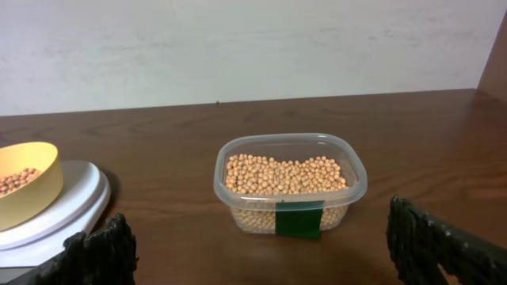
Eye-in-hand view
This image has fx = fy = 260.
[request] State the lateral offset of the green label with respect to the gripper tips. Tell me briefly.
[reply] Just about 0.048 meters to the right.
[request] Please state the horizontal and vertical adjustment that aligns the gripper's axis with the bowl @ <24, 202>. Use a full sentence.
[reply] It's 0.231 meters to the left and 0.092 meters down in the gripper's frame.
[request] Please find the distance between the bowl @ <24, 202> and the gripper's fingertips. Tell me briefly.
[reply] Around 0.284 meters to the bowl @ <24, 202>.
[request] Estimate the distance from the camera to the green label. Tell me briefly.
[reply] 0.265 meters from the camera.
